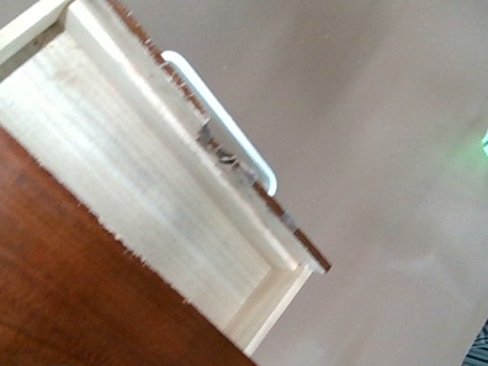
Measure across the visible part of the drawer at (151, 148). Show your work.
True size ~ 33.4 cm
Opposite edges: (19, 16), (296, 293)
Size in the image = sqrt((296 - 19)**2 + (293 - 16)**2) = 392 px
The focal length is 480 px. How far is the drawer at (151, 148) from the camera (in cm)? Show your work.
Depth = focal length * true size / size in the image = 480 * 33.4 / 392 = 40.9 cm
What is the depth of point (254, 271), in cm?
50.9
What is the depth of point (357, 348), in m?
0.740
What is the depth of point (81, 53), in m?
0.402
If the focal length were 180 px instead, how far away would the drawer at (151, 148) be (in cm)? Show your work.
Depth = focal length * true size / size in the image = 180 * 33.4 / 392 = 15.3 cm
